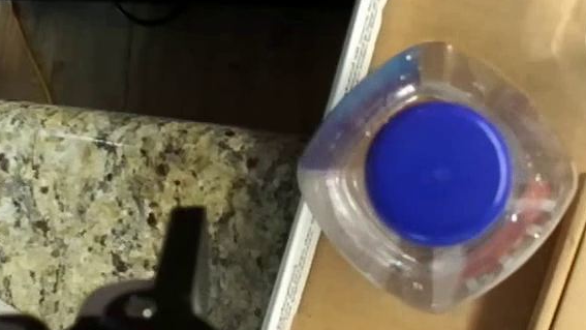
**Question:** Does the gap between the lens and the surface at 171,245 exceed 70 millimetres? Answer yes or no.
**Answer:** Yes.

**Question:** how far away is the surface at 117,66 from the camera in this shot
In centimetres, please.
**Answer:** 127.9 centimetres.

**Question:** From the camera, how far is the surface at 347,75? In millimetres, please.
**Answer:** 308 millimetres.

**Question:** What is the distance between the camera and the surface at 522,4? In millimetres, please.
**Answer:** 329 millimetres.

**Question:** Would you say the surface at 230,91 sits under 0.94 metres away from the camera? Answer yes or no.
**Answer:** No.

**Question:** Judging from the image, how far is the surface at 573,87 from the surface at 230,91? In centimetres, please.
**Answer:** 94.8 centimetres.

